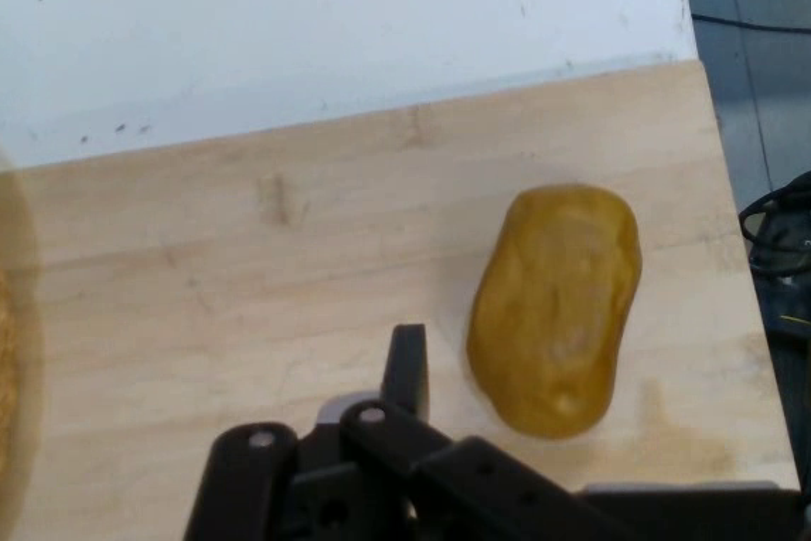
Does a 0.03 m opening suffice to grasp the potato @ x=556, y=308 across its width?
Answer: No.
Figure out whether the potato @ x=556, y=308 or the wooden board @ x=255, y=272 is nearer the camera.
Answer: potato
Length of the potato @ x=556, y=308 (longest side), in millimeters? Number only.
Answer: 93
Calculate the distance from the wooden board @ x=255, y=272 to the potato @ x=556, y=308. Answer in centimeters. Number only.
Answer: 13.6
